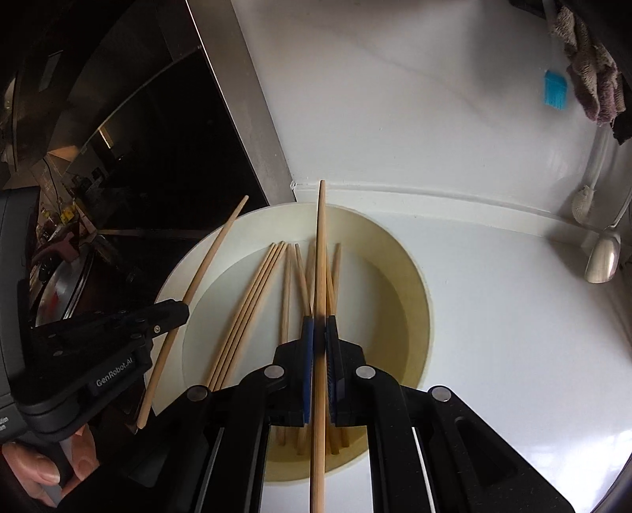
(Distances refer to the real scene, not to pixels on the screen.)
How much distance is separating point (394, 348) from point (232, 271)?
0.223m

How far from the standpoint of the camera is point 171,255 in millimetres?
415

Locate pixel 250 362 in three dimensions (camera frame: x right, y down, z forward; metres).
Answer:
(-0.069, 0.097, 0.231)

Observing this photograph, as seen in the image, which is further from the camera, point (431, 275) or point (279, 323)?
point (431, 275)

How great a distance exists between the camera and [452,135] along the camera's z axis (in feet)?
0.763

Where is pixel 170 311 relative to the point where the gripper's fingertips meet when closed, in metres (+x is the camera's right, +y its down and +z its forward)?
(-0.106, -0.006, 0.019)

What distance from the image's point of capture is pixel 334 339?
0.099 metres

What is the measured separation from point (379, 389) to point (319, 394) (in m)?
0.046

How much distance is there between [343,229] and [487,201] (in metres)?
0.221

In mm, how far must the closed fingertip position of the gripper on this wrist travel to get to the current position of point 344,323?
114

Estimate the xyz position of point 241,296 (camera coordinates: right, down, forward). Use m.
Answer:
(-0.092, 0.035, 0.284)

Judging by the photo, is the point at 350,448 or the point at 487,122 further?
the point at 487,122

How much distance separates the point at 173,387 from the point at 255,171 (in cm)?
27.1

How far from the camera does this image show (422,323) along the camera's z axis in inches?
7.14

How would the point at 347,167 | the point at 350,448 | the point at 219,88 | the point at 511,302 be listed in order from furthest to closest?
the point at 347,167, the point at 511,302, the point at 219,88, the point at 350,448

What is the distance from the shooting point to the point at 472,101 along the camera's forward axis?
7.29 inches

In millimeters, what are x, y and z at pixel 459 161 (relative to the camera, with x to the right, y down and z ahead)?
(186, -139, 257)

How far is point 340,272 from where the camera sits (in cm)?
27.5

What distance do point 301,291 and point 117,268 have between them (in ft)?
1.000

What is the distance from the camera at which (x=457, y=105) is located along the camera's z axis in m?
0.198

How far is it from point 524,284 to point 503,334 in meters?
0.086

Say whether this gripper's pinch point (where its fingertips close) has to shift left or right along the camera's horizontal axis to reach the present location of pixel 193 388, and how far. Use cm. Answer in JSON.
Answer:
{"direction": "left", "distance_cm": 4.2}

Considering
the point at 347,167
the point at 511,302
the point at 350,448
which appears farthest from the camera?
the point at 347,167

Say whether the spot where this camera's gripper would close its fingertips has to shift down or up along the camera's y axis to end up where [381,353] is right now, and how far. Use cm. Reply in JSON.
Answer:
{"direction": "down", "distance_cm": 4.3}

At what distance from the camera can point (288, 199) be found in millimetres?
370

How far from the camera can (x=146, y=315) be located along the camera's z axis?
129 mm
